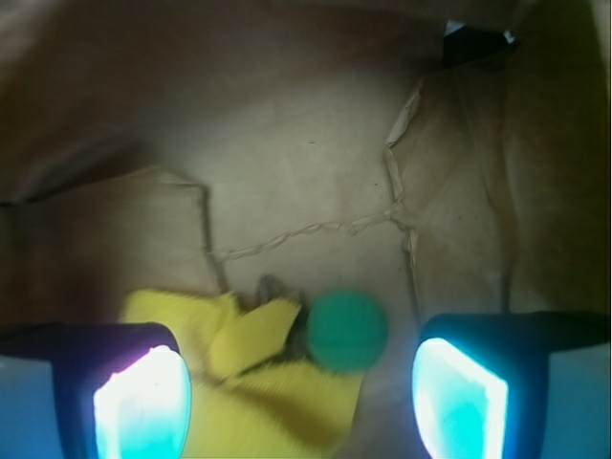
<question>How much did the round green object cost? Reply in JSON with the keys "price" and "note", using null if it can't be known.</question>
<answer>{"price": null, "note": "The photo doesn't show what it cost."}</answer>
<question>Estimate the camera's range to the spot seen at [251, 383]. Answer in a sentence.</question>
<answer>I'd say 14 centimetres.</answer>
<question>From where this photo was taken, how far away is point [294, 53]? Answer in a sentence.</question>
<answer>The camera is 15 centimetres from point [294, 53].</answer>
<question>Which of point [65, 285] and point [545, 280] is at the greater distance from the camera? Tell me briefly.</question>
<answer>Looks like point [65, 285].</answer>
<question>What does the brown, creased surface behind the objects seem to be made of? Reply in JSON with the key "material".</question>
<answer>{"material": "cardboard or heavy brown paper"}</answer>
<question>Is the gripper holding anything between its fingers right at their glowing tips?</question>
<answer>No, nothing is clamped between the glowing fingertips.</answer>
<question>If you measured from the camera, would point [422, 47] or point [19, 148] be closer? Answer in a sentence.</question>
<answer>Point [19, 148] sits closer.</answer>
